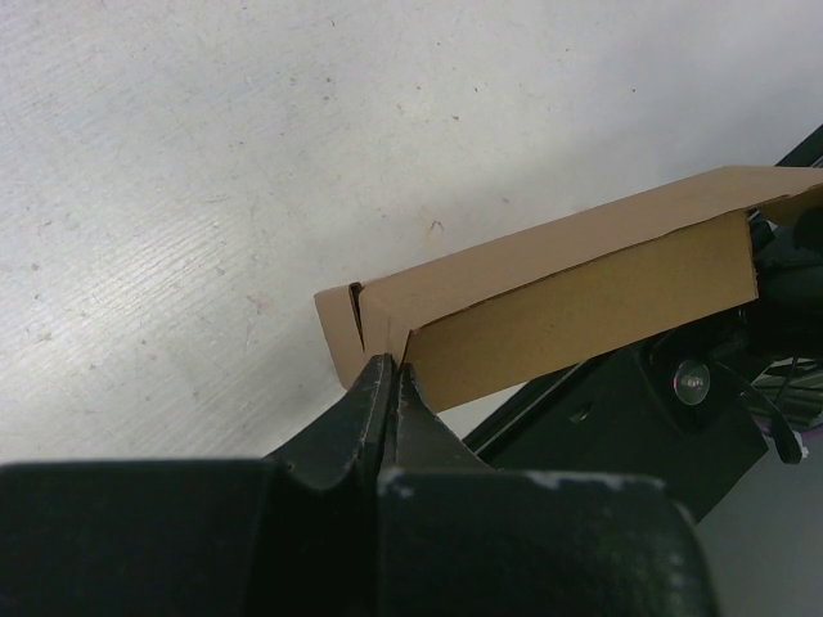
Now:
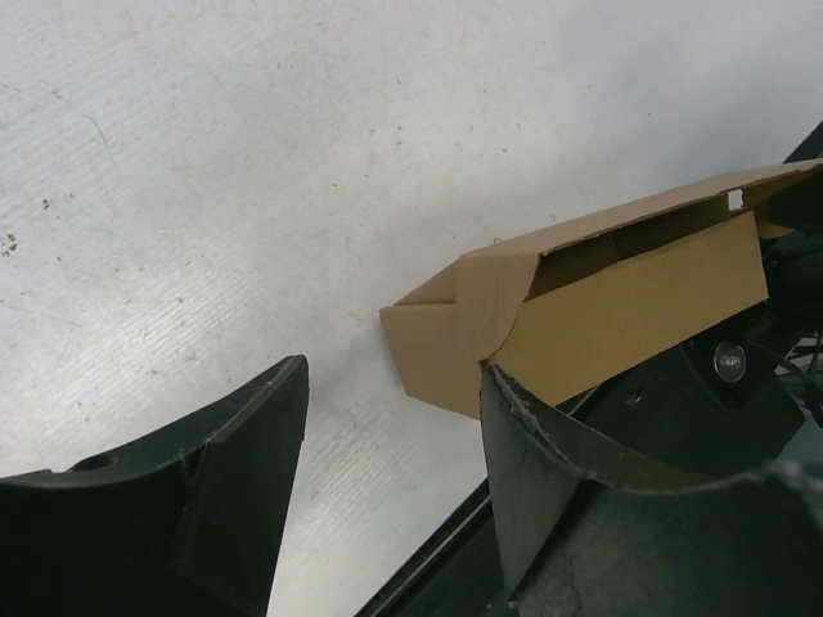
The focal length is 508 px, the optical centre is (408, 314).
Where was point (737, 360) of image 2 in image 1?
[700, 381]
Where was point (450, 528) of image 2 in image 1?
hidden
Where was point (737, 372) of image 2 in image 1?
[698, 394]
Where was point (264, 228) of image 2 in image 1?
[148, 187]
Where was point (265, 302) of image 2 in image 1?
[144, 277]
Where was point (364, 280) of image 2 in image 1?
[269, 260]
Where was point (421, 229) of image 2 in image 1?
[344, 204]
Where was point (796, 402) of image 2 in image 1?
[760, 430]
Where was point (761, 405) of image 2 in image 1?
[721, 431]
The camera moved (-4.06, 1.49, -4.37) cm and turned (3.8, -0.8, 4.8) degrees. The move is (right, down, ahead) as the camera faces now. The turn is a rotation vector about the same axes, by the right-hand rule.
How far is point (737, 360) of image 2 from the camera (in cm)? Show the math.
Match in image 1: (700, 381)
Lens distortion: small
Corrected for the turn = (700, 381) rotated by (-3.8, 0.8, -4.8) degrees = (718, 391)
Disparity in y = 391 - 360 = 31 px
Pixels from centre = 391 - 314 = 77 px
Depth = (focal length × move down - pixels from centre × move ahead) / disparity = (508 × 1.49 - 77 × (-4.37)) / 31 = (756.92 - (-336.49)) / 31 = 1093.41 / 31 = 35.3 cm
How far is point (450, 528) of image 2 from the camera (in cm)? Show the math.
Match in image 1: hidden, so can't triangulate
Depth by eye ≈ 29.9 cm
